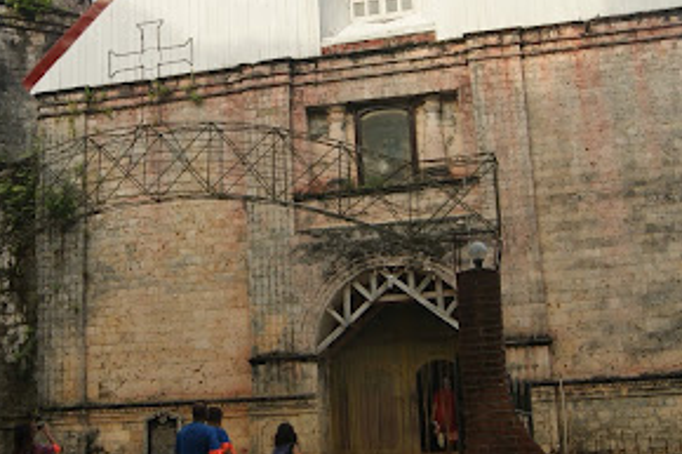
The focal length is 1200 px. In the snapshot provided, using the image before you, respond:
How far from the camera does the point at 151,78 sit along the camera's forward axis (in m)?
21.5

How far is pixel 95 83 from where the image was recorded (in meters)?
21.8

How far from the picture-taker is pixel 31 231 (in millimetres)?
21986

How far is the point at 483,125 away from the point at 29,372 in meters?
9.23

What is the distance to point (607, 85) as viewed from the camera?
19.6 metres

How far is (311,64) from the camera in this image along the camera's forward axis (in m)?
20.7

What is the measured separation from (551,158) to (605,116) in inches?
43.2

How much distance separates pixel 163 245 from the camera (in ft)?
68.4

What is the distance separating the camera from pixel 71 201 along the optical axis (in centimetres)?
2133

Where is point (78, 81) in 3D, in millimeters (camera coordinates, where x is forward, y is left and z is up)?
(21844, 4847, 2691)

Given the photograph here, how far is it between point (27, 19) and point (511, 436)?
684 inches

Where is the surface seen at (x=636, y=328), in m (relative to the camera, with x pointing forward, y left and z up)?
(18.78, -4.49, -1.53)

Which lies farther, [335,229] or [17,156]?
[17,156]

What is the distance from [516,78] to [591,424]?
18.4 feet

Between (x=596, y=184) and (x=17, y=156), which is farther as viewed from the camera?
(x=17, y=156)

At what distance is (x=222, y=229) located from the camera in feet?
67.6

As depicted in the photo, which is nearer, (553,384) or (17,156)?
(553,384)

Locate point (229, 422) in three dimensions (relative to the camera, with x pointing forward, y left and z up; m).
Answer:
(20.05, 1.86, -3.22)

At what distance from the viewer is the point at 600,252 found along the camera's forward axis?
19117 millimetres

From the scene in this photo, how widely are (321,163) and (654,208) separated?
18.0 feet

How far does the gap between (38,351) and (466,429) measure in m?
13.1
